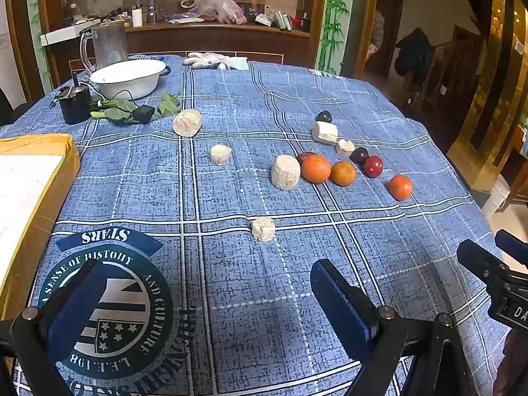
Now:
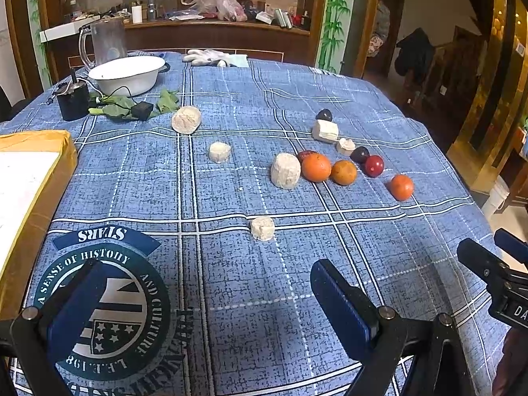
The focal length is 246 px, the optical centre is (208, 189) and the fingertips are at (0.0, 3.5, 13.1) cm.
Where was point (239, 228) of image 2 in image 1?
[240, 228]
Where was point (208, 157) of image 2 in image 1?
[209, 160]
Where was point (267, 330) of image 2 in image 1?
[269, 328]
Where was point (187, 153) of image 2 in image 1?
[189, 155]
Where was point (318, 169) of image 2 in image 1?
[318, 170]
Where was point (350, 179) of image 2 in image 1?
[349, 180]
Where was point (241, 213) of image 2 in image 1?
[242, 214]
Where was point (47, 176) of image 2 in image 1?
[50, 179]
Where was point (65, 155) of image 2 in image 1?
[68, 158]
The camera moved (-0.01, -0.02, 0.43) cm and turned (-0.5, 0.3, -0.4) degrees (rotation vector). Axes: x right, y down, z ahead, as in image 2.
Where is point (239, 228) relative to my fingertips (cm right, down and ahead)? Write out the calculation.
Same point in image 1: (240, 228)
Lens distortion: small
Corrected for the turn = (240, 228) rotated by (0.5, -0.3, 0.4) degrees = (238, 226)
Shift in y = 226 - 228 = -2 px, too small to triangulate
Estimated depth ≈ 20.4 cm
Right of the camera = (x - centre x) * depth / focal length = (239 - 208) * 20.4 / 246 = 2.6 cm
Down from the camera = (y - centre y) * depth / focal length = (228 - 189) * 20.4 / 246 = 3.2 cm
Offset = (right, down, depth) - fingertips = (2.6, 3.2, 20.4) - (0.0, 3.5, 13.1) = (2.6, -0.3, 7.3) cm
Would closing now pinch that exact spot? no
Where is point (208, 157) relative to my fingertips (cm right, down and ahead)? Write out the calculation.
Same point in image 1: (209, 160)
Lens distortion: small
Corrected for the turn = (209, 160) rotated by (0.5, -0.3, 0.4) degrees = (208, 158)
Shift in y = 158 - 157 = 1 px, too small to triangulate
Estimated depth ≈ 27.1 cm
Right of the camera = (x - centre x) * depth / focal length = (208 - 208) * 27.1 / 246 = 0.0 cm
Down from the camera = (y - centre y) * depth / focal length = (157 - 189) * 27.1 / 246 = -3.5 cm
Offset = (right, down, depth) - fingertips = (0.0, -3.5, 27.1) - (0.0, 3.5, 13.1) = (0.0, -7.0, 14.0) cm
Would closing now pinch that exact spot? no
